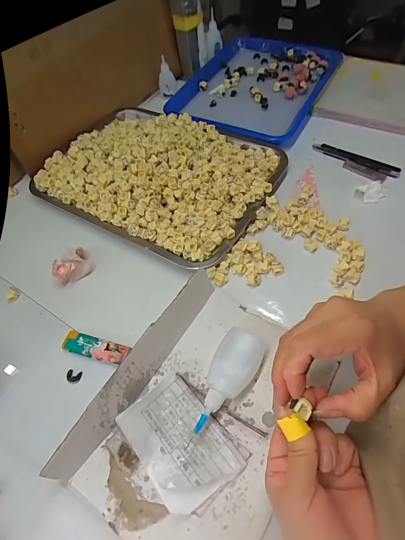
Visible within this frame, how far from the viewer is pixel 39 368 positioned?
34.6 cm

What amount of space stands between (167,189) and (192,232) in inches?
3.28

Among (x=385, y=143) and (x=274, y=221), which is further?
(x=385, y=143)

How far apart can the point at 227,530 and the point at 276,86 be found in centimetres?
68.9

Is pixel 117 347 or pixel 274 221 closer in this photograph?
pixel 117 347

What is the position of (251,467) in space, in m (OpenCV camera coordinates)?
(0.043, 0.175, 0.275)

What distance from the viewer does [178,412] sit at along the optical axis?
301 mm

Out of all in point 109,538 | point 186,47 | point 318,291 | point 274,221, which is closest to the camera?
point 109,538

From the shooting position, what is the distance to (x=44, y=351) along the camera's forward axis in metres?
0.356

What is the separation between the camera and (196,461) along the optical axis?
273 millimetres

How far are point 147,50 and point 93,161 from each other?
0.283 meters

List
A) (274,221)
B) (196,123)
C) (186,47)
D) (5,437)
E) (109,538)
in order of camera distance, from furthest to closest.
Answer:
(186,47) → (196,123) → (274,221) → (5,437) → (109,538)

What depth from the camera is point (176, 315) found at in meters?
0.331

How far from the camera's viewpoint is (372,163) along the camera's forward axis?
1.540ft

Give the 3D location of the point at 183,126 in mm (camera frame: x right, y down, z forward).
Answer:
(-31, -231, 503)

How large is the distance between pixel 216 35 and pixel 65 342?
0.701 metres

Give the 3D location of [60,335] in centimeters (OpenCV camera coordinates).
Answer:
(-16.7, 7.7, 36.5)

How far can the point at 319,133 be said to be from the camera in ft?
1.761

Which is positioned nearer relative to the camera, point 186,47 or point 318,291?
point 318,291

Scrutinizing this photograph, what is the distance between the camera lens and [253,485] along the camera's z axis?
268mm

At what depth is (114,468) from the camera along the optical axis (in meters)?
0.280

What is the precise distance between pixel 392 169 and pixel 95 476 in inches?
21.30

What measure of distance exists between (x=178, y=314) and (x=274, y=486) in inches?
6.76
